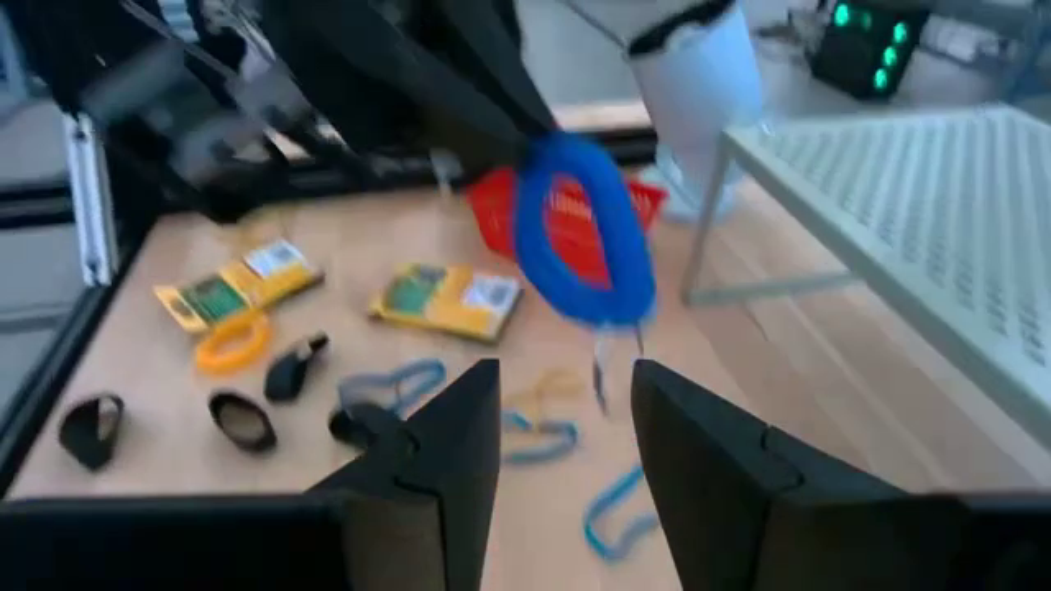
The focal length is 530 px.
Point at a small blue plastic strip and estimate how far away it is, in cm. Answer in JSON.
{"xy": [567, 156], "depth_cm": 14.3}
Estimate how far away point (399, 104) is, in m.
0.153
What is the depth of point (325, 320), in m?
0.426
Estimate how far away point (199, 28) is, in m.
0.152
